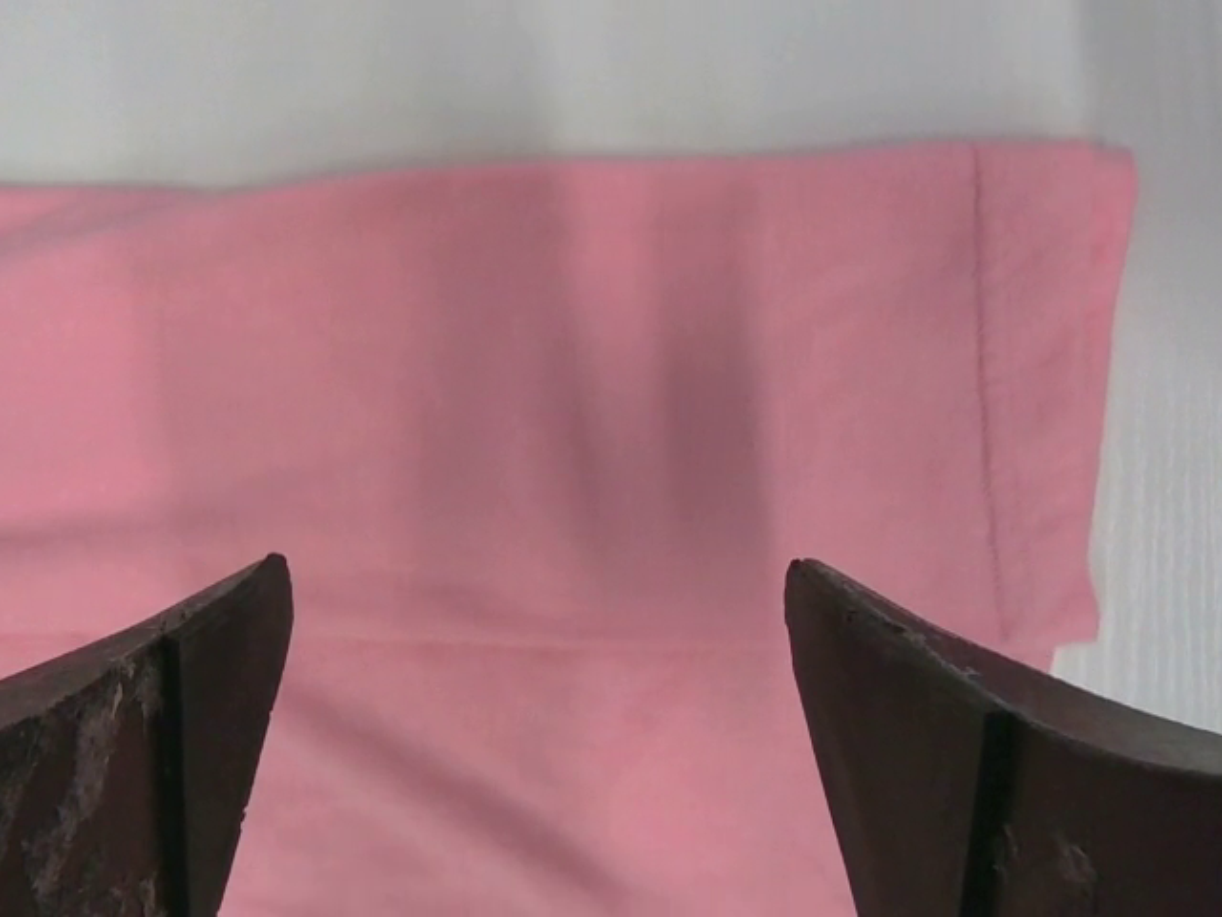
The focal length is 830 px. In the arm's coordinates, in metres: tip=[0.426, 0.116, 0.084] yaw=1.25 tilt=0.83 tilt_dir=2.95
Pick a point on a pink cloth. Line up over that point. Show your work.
Pink cloth: at (548, 390)
Spot straight below the gripper: (575, 533)
Error right in the picture ~ -0.007 m
Error up in the picture ~ 0.037 m
Picture right, in the arm's axes = (cos(yaw), sin(yaw)) = (cos(1.25), sin(1.25)) = (0.315, 0.949)
Picture up, in the arm's axes = (-sin(yaw), cos(yaw)) = (-0.949, 0.315)
Move = error right * picture right + error up * picture up = -0.007 * (0.315, 0.949) + 0.037 * (-0.949, 0.315) = (-0.037, 0.005) m
Target = tip + move = (0.426, 0.116) + (-0.037, 0.005) = (0.389, 0.121) m
Length of the move = sqrt((-0.037)**2 + 0.005**2) = 0.037 m
Lined up already (within 0.02 m)? 0.037 >= 0.02, so no
